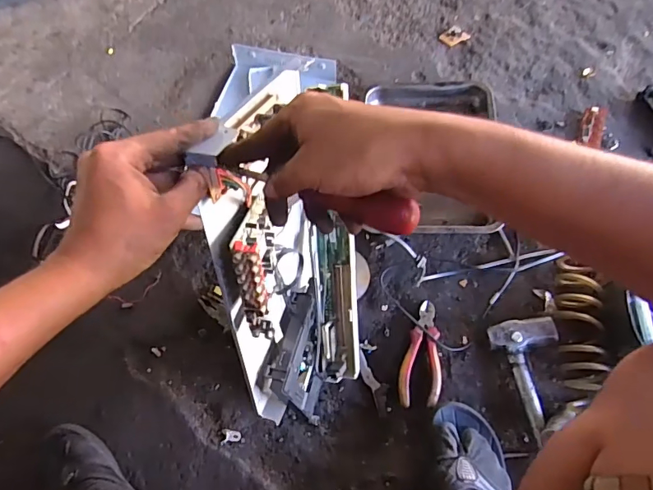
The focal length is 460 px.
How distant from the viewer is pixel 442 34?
1.06 metres

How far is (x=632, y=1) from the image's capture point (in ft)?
3.54

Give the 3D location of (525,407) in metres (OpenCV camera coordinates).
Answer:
(0.301, 0.245, 0.695)

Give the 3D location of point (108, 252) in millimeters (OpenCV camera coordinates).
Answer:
(-152, 5, 321)

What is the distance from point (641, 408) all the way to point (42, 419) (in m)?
0.81

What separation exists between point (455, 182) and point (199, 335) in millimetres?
611

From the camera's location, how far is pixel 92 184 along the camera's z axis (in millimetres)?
327

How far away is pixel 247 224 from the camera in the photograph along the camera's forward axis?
18.34 inches

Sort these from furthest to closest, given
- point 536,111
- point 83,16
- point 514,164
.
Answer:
point 83,16, point 536,111, point 514,164

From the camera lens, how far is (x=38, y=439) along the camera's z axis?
72.9 cm

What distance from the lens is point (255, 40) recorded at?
42.45 inches

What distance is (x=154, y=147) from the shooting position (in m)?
0.35

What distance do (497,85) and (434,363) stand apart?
63.0 centimetres

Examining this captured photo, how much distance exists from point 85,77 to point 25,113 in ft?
0.48

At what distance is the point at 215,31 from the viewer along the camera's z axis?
108.8 centimetres

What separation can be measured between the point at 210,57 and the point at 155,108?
183 millimetres

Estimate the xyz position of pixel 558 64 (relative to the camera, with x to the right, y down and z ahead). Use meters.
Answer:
(0.508, -0.396, 1.010)

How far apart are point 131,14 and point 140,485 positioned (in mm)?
1038

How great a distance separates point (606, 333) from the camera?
70.3 cm

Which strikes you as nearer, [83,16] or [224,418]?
[224,418]

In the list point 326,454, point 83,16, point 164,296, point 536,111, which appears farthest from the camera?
point 83,16

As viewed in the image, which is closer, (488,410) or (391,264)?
(488,410)

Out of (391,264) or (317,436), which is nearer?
(317,436)
